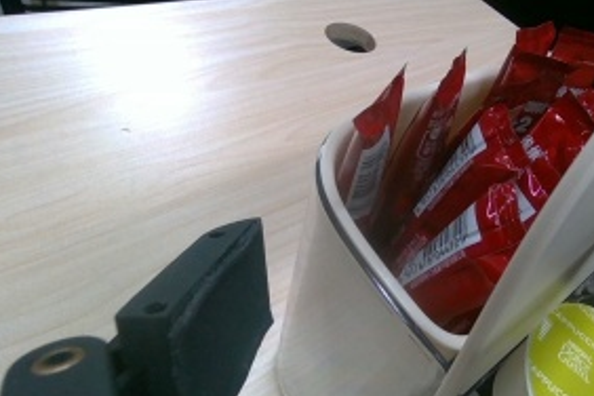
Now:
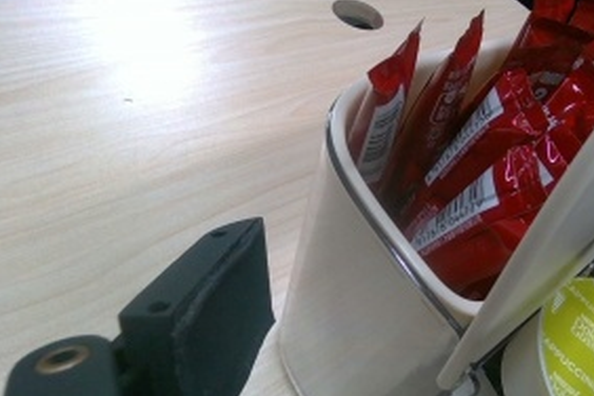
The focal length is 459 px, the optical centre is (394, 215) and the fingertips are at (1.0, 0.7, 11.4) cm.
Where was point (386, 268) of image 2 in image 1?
[373, 300]
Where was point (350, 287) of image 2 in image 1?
[341, 318]
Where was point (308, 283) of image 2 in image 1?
[303, 308]
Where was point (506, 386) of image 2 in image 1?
out of view
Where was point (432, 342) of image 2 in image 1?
[420, 374]
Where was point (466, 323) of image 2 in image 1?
[451, 356]
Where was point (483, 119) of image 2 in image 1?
[467, 153]
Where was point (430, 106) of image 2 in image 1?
[417, 141]
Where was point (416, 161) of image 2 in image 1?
[404, 193]
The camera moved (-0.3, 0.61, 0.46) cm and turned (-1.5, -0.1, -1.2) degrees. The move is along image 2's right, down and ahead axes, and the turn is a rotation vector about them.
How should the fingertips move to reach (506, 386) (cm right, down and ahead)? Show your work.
Same point in image 1: out of view, so can't triangulate
Depth by eye ≈ 13.7 cm
Right of the camera = (x - centre x) × depth / focal length = (506 - 394) × 13.7 / 459 = 3.3 cm
Down from the camera = (y - centre y) × depth / focal length = (386 - 215) × 13.7 / 459 = 5.1 cm
Offset = (right, down, depth) - fingertips = (3.3, 5.1, 13.7) - (1.0, 0.7, 11.4) = (2.3, 4.4, 2.3) cm
Would the fingertips close on that exact spot? no
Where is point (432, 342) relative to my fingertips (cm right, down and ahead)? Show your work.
Same point in image 1: (420, 374)
Lens distortion: small
With the camera's turn undone = (420, 374) rotated by (1.5, 0.1, 1.2) degrees = (417, 361)
Shift in y = 361 - 342 = 19 px
Pixels from centre = 361 - 215 = 146 px
Depth = (focal length × move down - pixels from centre × move ahead) / shift = (459 × 0.61 - 146 × 0.46) / 19 = (279.99 - 67.16) / 19 = 212.83 / 19 = 11.2 cm
Right of the camera = (x - centre x) × depth / focal length = (432 - 394) × 11.2 / 459 = 0.9 cm
Down from the camera = (y - centre y) × depth / focal length = (342 - 215) × 11.2 / 459 = 3.1 cm
Offset = (right, down, depth) - fingertips = (0.9, 3.1, 11.2) - (1.0, 0.7, 11.4) = (-0.1, 2.4, -0.2) cm
Would the fingertips close on that exact spot? no
